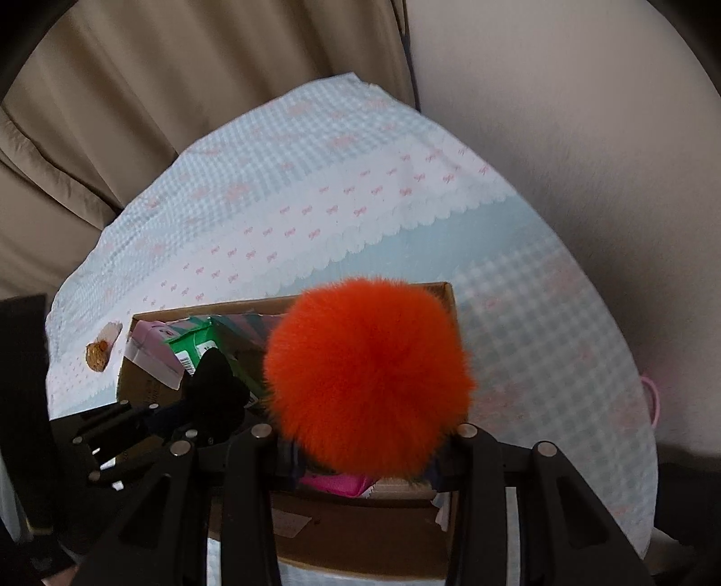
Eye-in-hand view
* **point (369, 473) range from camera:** 7 cm
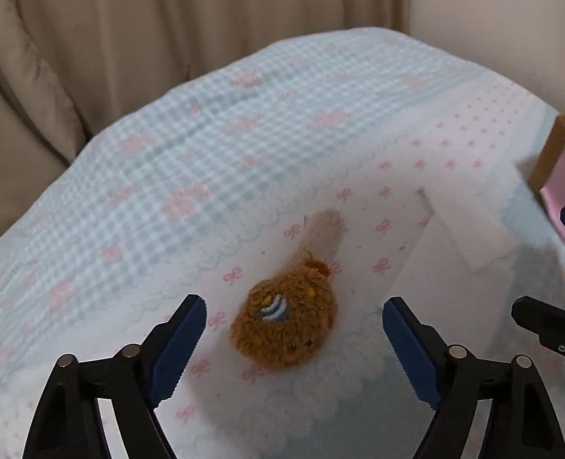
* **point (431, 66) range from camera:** 41 cm
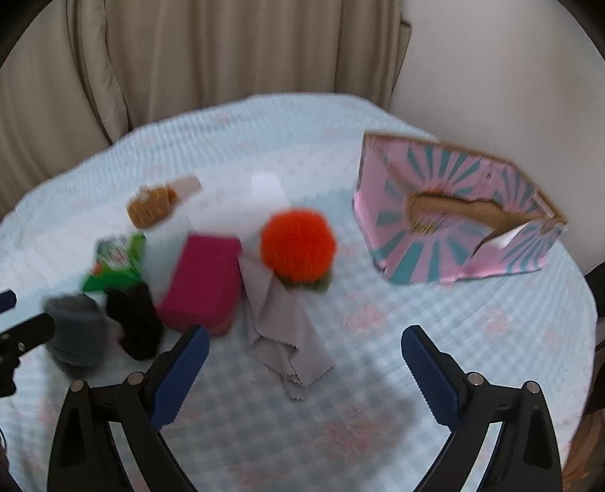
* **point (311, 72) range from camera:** 71 cm
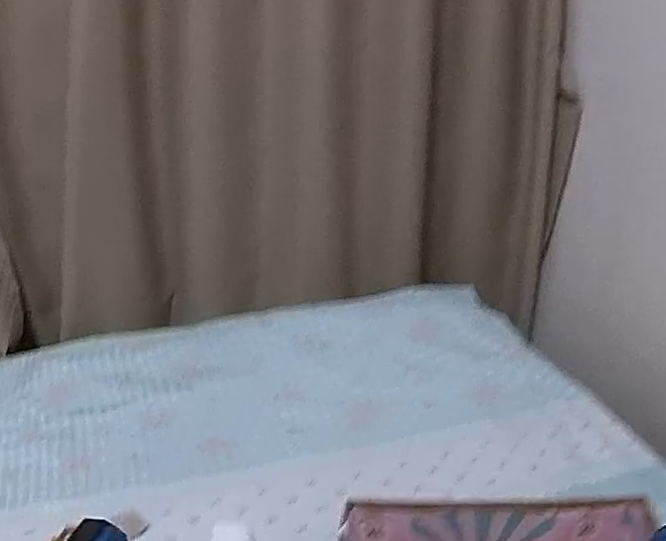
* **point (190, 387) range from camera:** 89 cm
